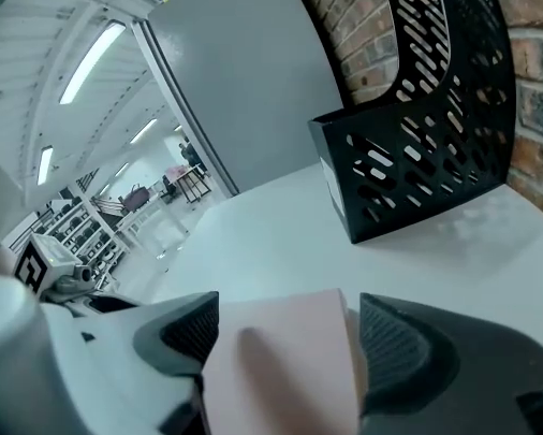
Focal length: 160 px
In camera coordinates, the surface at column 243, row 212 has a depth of 36.1 cm.
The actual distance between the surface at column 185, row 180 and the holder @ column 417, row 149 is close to 478.5 cm.
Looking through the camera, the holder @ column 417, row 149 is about 10.1 cm away.
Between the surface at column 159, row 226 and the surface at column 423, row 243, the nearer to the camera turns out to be the surface at column 423, row 243.
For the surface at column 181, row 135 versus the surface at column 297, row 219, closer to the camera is the surface at column 297, row 219.
